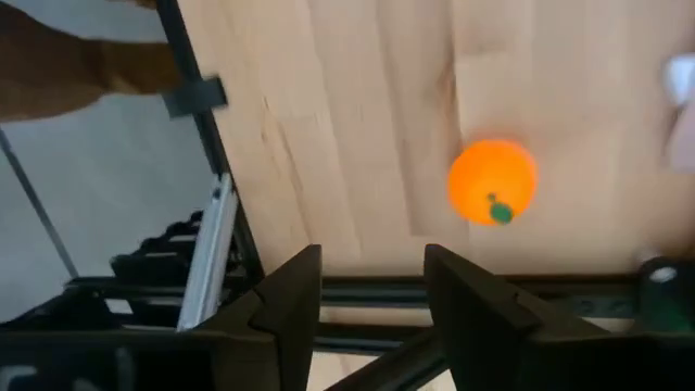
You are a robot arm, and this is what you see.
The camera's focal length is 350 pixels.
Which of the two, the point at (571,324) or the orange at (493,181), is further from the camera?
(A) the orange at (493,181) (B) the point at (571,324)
(A)
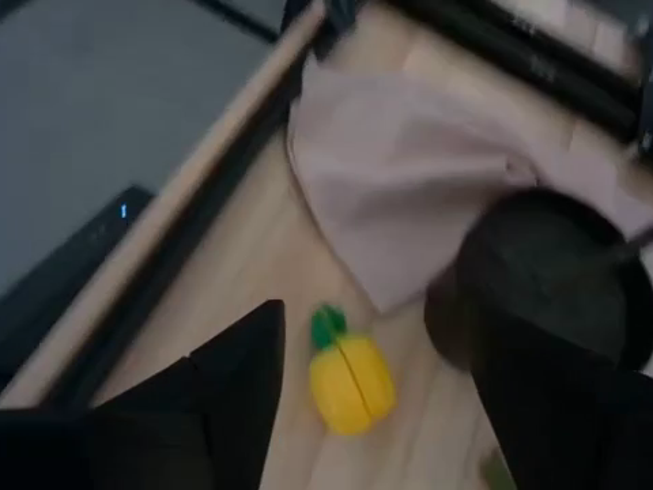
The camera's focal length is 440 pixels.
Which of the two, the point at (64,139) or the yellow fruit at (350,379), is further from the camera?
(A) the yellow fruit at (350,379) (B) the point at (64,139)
(B)
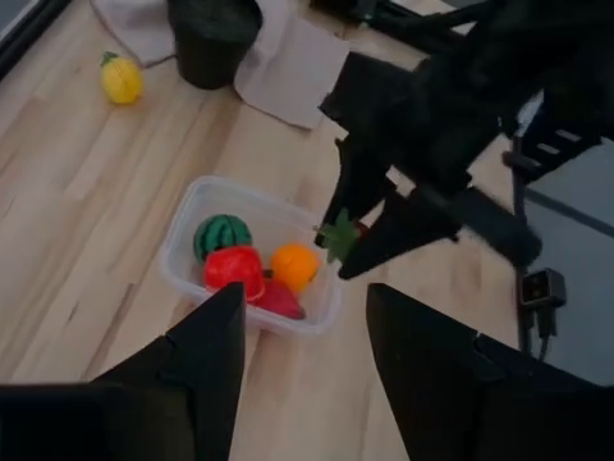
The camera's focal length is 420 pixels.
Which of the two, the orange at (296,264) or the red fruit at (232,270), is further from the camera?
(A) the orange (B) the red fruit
(A)
